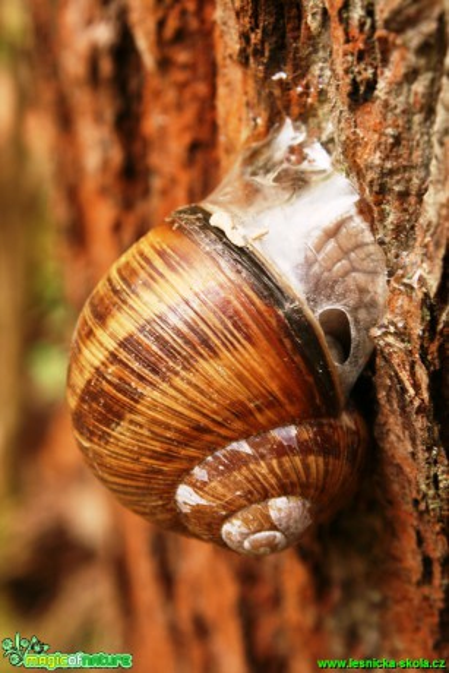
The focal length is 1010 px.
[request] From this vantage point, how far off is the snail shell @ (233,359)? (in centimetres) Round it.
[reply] 11 cm
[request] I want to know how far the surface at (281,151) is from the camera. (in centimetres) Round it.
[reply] 12 cm
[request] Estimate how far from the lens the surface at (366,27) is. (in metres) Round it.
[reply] 0.10 m
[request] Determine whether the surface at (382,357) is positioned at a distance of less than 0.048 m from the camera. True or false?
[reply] false
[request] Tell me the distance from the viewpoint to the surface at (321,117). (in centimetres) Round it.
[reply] 11 cm
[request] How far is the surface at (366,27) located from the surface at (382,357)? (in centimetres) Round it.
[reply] 3 cm
